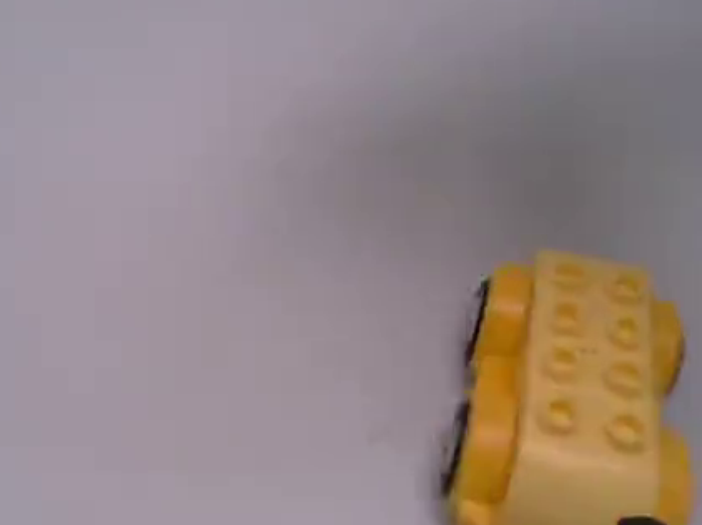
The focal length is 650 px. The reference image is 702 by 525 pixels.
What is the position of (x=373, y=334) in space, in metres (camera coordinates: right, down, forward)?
(0.007, 0.025, 0.227)

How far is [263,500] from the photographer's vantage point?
182 mm

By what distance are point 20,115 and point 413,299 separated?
0.692 feet

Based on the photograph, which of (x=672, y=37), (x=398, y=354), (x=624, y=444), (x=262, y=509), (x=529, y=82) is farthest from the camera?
(x=672, y=37)

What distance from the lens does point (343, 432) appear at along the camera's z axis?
0.654ft

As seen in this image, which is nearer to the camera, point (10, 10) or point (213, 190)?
point (213, 190)

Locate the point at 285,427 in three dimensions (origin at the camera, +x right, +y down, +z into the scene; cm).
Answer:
(-2.1, 5.2, 19.9)

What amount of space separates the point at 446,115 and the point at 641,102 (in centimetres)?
9.8

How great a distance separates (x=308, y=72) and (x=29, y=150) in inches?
5.62

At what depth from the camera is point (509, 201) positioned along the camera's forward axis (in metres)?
0.280

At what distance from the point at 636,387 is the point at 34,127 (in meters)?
0.275

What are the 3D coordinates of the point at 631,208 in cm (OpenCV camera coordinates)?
(11.6, -2.2, 28.2)

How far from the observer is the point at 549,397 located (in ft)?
0.536

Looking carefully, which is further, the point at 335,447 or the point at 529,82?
the point at 529,82

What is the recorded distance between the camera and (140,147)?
29.3cm

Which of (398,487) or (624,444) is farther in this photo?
(398,487)

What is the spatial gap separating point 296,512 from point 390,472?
30mm

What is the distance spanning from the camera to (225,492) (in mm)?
183

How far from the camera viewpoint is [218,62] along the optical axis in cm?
34.5

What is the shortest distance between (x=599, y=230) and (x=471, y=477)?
0.143 meters

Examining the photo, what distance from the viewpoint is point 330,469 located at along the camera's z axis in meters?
0.191

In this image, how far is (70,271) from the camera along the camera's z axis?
0.238m

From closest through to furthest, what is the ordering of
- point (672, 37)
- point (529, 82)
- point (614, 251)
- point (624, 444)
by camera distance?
point (624, 444)
point (614, 251)
point (529, 82)
point (672, 37)
